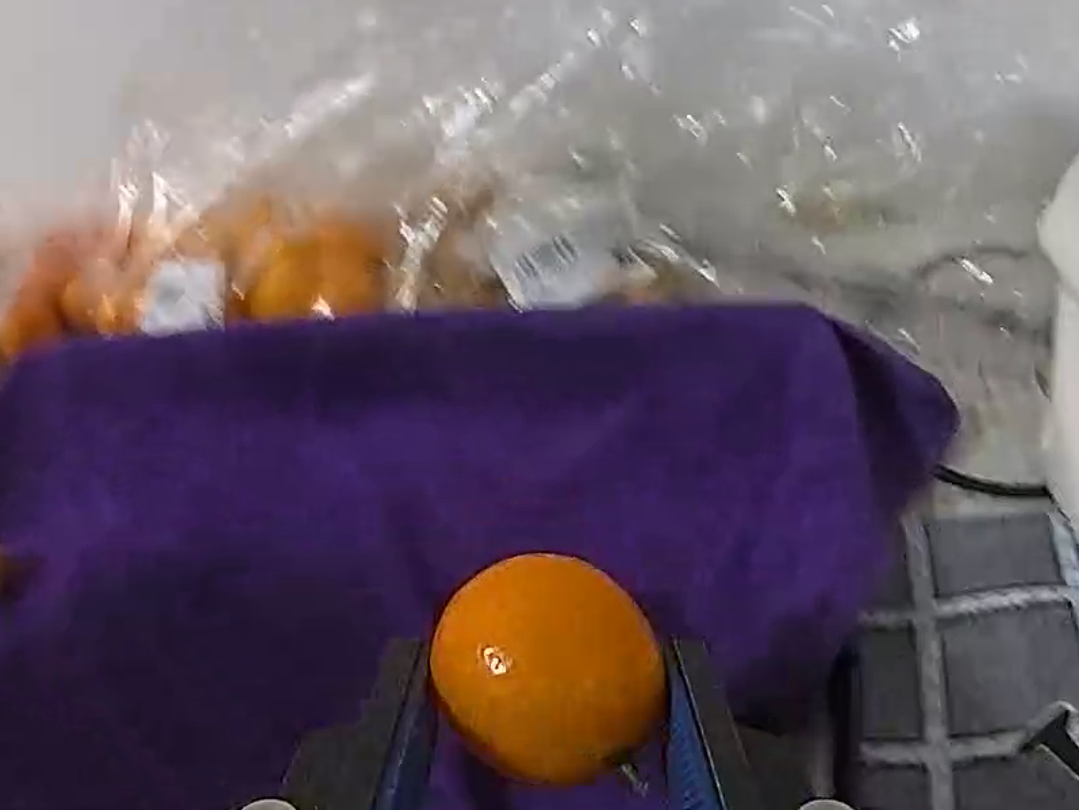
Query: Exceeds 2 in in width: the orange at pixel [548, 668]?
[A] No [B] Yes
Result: [A]
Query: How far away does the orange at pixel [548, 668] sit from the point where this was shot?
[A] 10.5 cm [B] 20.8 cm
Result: [A]
